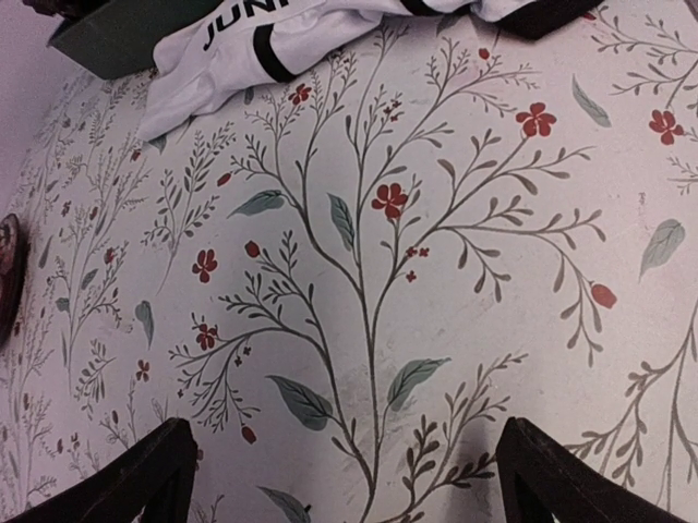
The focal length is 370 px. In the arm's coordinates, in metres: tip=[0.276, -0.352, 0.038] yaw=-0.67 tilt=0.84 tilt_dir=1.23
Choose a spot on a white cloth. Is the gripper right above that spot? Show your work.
White cloth: pixel (253, 43)
Spot straight below the gripper: (379, 429)
Error right in the picture ≈ -0.056 m
Error up in the picture ≈ 0.189 m
Picture right, in the arm's axes = (cos(yaw), sin(yaw)) = (cos(-0.67), sin(-0.67)) = (0.784, -0.621)
Picture up, in the arm's axes = (-sin(yaw), cos(yaw)) = (0.621, 0.784)
Move = error right · picture right + error up · picture up = -0.056 · (0.784, -0.621) + 0.189 · (0.621, 0.784) = (0.073, 0.183) m
Goal = tip + move = (0.276, -0.352) + (0.073, 0.183) = (0.349, -0.169) m
Length of the move = √(0.073² + 0.183²) = 0.197 m
Lined up (within 0.02 m)? 0.197 ≥ 0.02, so no
